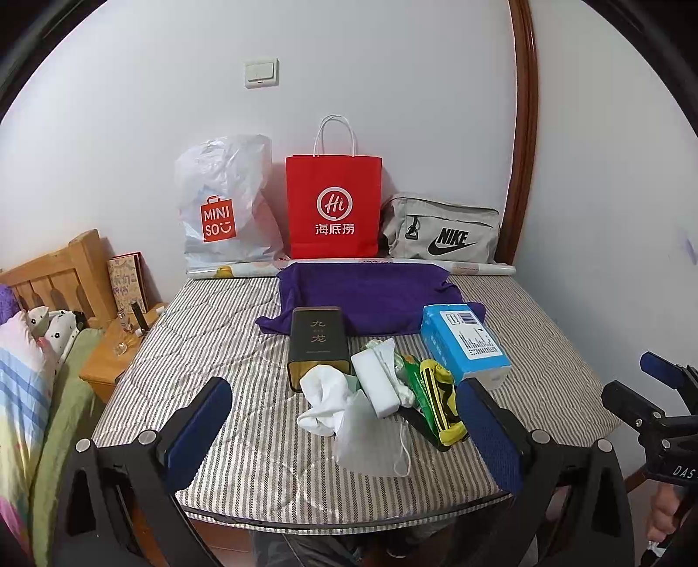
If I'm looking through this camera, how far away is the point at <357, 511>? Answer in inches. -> 8.6 inches
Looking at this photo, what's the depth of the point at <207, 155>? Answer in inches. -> 19.2 inches
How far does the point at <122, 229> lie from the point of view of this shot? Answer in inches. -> 25.9 inches
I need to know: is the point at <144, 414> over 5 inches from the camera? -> yes
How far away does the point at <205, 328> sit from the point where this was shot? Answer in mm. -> 458 millimeters
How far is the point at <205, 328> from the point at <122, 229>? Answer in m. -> 0.615 meters
